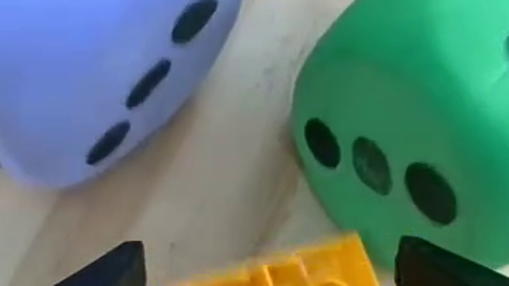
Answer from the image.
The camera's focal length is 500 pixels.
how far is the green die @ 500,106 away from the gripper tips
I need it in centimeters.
5.8cm

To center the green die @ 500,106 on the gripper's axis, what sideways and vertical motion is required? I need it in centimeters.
right: 4.6cm and up: 3.5cm

